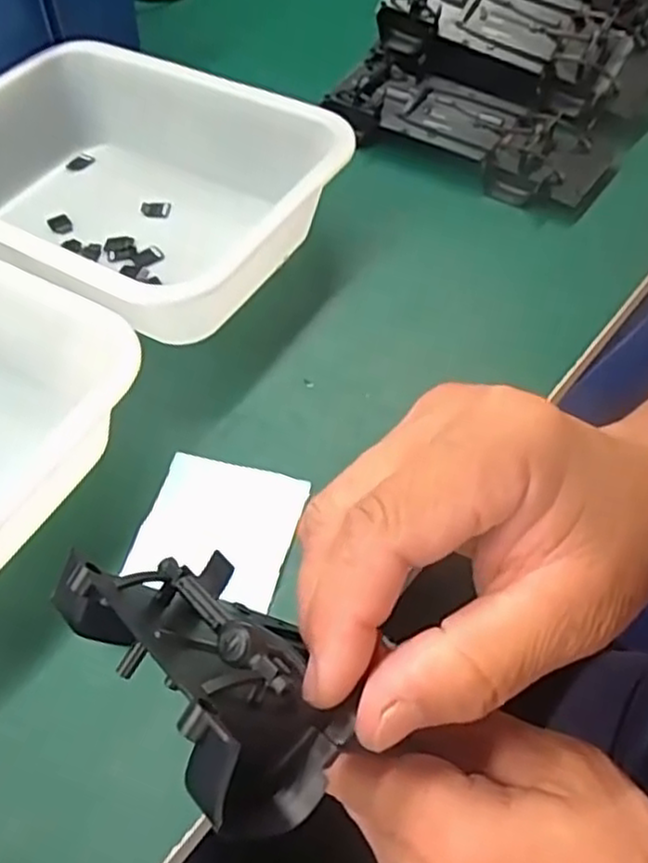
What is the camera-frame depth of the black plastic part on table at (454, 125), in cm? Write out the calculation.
Edges: (335, 88), (603, 184)
Actual size across the line of sight: about 19.5 cm
Size in pixels = sqrt((603 - 335)^2 + (184 - 88)^2) = 285 px
Focal length: about 730 px
Distance from the camera = focal length * actual size / size in pixels = 730 * 19.5 / 285 = 49.9 cm
